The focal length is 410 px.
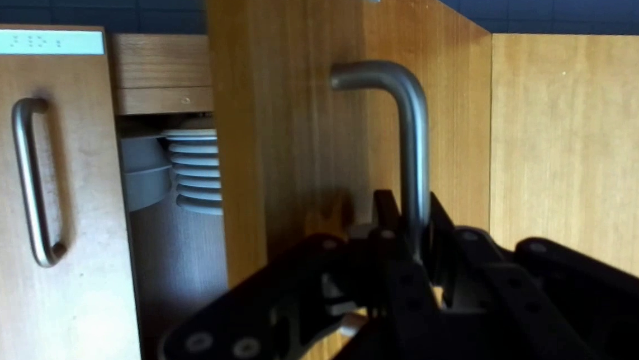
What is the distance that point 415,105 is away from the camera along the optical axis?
0.129 metres

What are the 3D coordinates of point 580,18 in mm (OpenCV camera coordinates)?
(470, -291, 721)

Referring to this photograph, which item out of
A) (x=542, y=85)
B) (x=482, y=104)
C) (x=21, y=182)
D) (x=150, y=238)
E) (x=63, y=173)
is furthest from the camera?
(x=150, y=238)

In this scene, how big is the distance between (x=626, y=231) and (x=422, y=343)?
0.461m

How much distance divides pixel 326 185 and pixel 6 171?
23.4 centimetres

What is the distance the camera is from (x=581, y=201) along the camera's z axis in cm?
40.1

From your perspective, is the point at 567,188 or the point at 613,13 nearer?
the point at 567,188

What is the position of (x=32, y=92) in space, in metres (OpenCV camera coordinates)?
(-0.183, -0.056, 0.268)

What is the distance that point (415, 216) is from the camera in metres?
0.135

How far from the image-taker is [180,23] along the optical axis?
571 mm

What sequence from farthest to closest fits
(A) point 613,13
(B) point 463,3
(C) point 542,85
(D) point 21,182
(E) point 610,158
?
1. (A) point 613,13
2. (B) point 463,3
3. (E) point 610,158
4. (C) point 542,85
5. (D) point 21,182

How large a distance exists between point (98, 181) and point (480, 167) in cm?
29.4

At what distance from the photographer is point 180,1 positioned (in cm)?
56.6

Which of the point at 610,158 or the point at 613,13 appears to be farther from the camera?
the point at 613,13

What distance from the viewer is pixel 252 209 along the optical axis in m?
0.123

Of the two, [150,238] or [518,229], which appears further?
[150,238]

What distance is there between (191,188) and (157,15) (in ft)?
0.966

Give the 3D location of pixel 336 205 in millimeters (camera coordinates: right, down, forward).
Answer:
(6, 9, 150)

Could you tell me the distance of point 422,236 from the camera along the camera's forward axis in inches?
5.42

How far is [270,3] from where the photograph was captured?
11.9 cm

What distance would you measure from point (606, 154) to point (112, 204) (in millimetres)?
447

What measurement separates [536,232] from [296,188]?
34.3 centimetres

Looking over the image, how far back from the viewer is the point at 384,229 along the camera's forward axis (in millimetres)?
130
